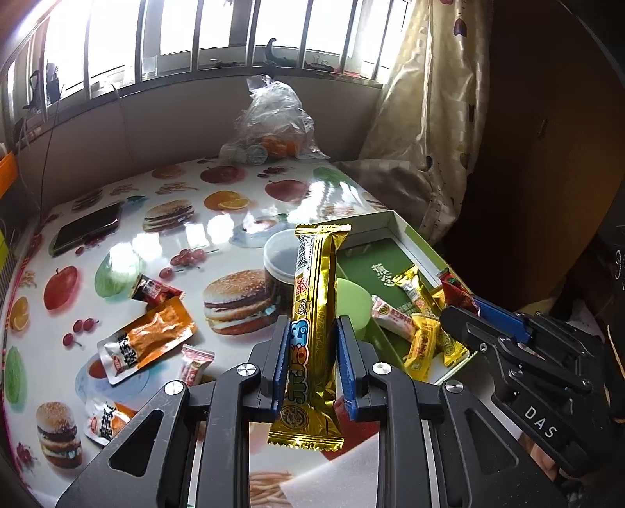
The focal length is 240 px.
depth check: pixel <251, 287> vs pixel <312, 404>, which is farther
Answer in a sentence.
From the camera's viewpoint, the farther of pixel <251, 287> and pixel <312, 404> is pixel <251, 287>.
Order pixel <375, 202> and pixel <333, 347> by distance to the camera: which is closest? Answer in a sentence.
Of pixel <375, 202> and pixel <333, 347>, nearest the camera position is pixel <333, 347>.
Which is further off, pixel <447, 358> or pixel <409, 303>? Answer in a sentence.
Comparing pixel <447, 358> with pixel <409, 303>, the object at greater depth is pixel <409, 303>.
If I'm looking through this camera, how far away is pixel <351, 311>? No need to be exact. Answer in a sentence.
Relative to the camera, pixel <351, 311> sits at a depth of 20 cm.
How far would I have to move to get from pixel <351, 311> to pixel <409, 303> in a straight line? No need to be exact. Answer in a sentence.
The estimated distance from pixel <409, 303> to pixel <351, 311> is 12 cm.
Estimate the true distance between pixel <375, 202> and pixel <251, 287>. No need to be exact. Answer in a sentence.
A string stretched from pixel <375, 202> to pixel <251, 287> would measure 29 cm.
